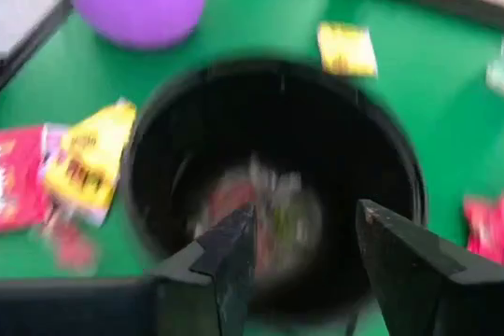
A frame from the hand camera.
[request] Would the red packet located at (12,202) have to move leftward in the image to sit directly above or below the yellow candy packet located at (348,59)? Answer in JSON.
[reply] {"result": "no"}
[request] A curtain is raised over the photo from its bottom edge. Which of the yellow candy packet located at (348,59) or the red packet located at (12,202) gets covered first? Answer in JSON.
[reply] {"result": "the red packet"}
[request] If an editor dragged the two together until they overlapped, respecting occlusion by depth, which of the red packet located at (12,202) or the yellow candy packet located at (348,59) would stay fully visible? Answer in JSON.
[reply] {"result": "the red packet"}
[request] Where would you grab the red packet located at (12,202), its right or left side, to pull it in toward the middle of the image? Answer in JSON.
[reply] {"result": "right"}
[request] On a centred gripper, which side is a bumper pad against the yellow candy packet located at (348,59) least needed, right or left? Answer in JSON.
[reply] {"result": "left"}
